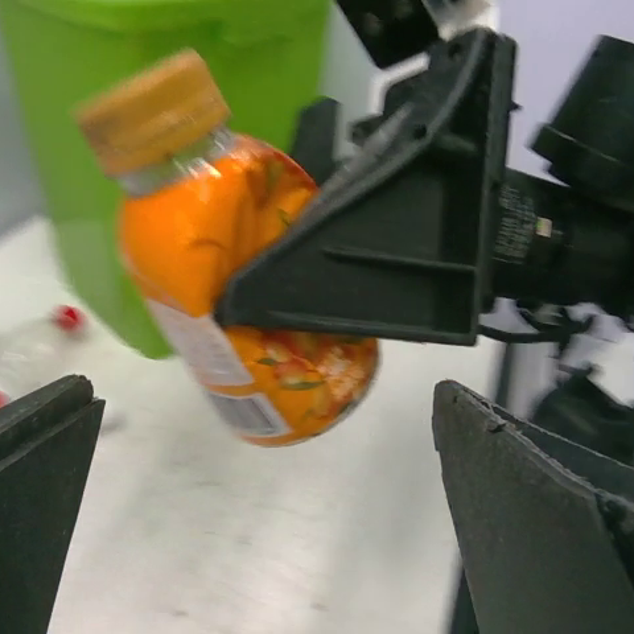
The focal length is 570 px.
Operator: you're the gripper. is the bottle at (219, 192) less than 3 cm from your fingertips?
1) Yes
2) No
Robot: 2)
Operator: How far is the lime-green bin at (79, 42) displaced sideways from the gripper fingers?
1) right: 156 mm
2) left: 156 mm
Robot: 2)
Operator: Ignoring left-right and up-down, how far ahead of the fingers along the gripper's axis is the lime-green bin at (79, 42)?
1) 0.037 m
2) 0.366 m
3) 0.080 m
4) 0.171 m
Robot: 2)
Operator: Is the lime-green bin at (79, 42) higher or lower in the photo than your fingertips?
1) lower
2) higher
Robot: 2)
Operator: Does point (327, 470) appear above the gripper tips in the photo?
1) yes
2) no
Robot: 2)
